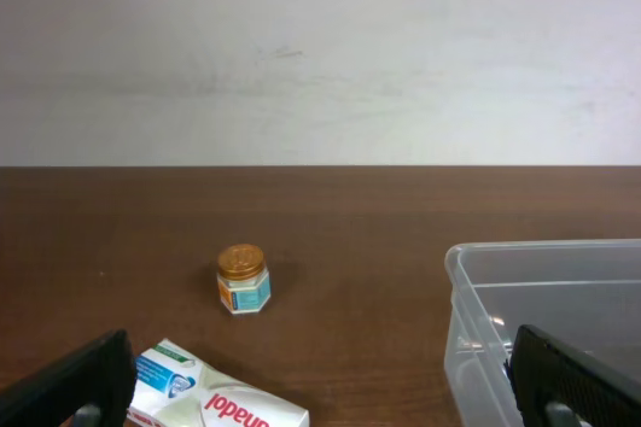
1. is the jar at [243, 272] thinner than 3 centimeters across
no
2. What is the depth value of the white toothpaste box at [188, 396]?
23.9 centimeters
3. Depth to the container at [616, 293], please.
28.9 centimeters
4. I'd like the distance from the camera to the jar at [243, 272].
32.4 centimeters
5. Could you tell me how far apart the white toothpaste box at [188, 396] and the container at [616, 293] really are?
30.9 centimeters
